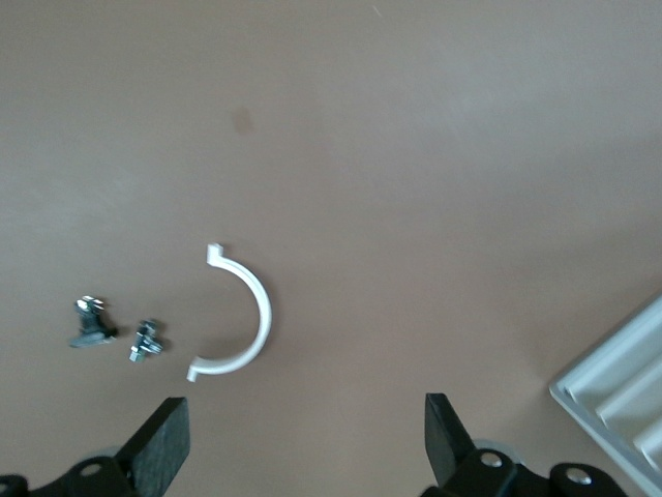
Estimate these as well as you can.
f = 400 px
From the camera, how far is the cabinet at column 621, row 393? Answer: 48.0 cm.
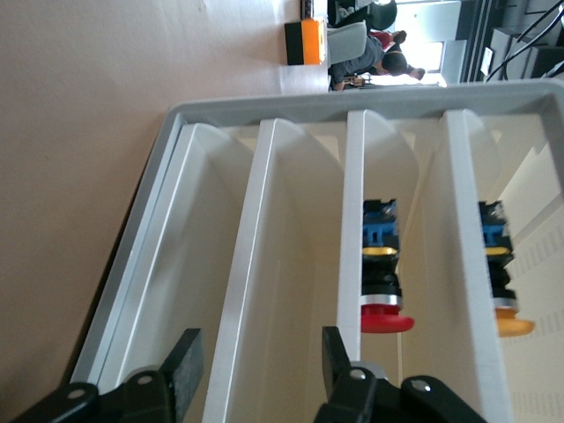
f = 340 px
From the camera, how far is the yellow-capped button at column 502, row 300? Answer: 19.0 cm.
